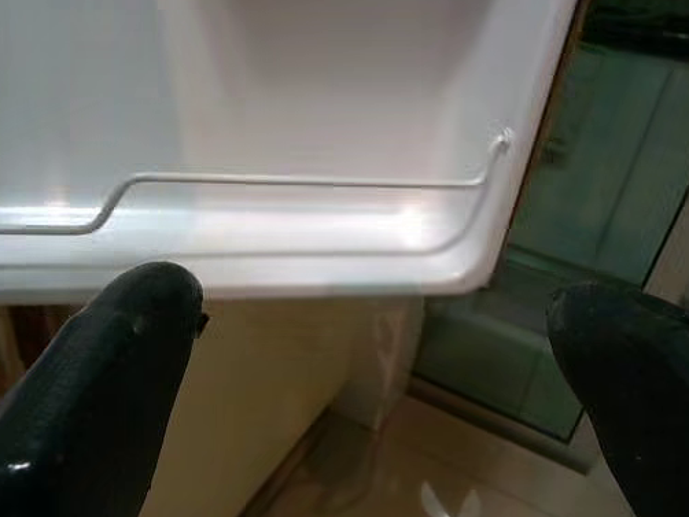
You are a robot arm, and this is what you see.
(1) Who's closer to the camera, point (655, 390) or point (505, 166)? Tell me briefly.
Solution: The nearer one is point (655, 390).
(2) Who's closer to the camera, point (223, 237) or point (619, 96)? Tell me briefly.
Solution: The nearer one is point (223, 237).
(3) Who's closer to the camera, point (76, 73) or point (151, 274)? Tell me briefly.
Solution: The nearer one is point (151, 274).
